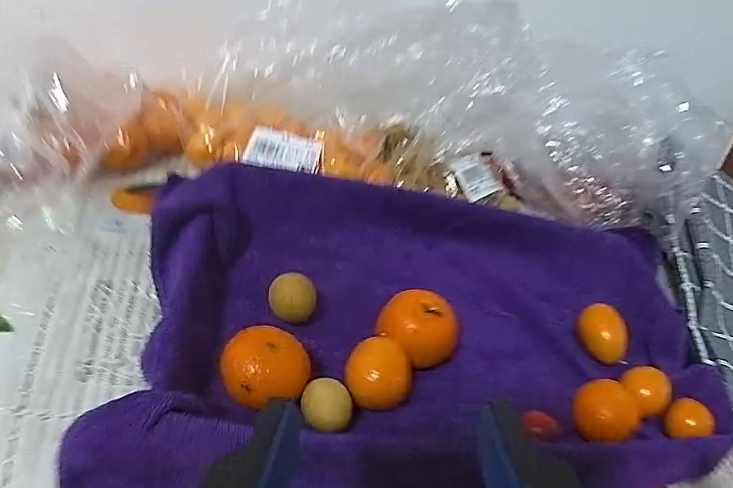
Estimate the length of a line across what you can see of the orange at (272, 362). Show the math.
Actual size ≈ 4.1 cm
Opposite edges: (221, 376), (306, 353)
Apparent size = √((306 - 221)² + (376 - 353)²) = 88 px
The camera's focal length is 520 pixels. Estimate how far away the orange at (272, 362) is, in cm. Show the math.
Distance from the camera = focal length × actual size / apparent size = 520 × 4.1 / 88 = 24.2 cm
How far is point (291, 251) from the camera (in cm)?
33.3
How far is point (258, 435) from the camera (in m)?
0.099
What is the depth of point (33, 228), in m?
0.280
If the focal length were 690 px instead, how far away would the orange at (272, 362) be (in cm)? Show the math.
Distance from the camera = focal length × actual size / apparent size = 690 × 4.1 / 88 = 32.1 cm
